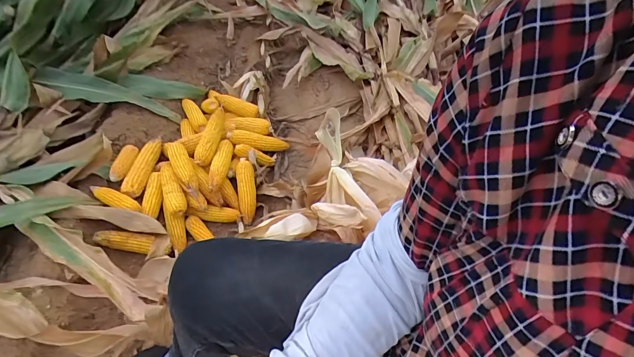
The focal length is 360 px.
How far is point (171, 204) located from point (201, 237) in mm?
123

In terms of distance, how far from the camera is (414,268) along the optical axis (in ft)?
1.21

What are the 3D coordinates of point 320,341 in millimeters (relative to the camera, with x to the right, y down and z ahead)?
(4, 174, 382)

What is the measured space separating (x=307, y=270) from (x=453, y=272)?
207 mm

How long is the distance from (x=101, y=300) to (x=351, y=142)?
81.5 centimetres

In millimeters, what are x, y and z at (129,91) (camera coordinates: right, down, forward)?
(-628, -291, 1201)

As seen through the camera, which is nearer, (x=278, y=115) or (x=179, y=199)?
(x=179, y=199)

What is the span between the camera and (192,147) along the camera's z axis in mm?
1150

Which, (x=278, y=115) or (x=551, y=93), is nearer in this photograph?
(x=551, y=93)

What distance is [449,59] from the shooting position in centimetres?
126.2

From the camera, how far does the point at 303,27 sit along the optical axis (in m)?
1.43

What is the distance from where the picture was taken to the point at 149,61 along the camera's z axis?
4.325 feet

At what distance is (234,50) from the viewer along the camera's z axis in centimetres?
152.5

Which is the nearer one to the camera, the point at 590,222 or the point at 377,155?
the point at 590,222

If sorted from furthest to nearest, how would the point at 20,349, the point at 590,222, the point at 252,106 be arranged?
the point at 252,106 > the point at 20,349 > the point at 590,222

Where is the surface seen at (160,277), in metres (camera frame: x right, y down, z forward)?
(-0.420, 0.265, 0.961)

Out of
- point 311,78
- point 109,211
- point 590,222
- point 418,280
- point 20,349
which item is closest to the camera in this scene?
point 590,222

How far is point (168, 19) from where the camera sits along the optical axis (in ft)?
4.83

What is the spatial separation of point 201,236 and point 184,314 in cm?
58.5

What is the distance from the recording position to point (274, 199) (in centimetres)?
112.1

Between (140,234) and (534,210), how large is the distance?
0.95m

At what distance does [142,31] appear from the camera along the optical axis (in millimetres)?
1366

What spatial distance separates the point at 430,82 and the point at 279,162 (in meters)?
0.56
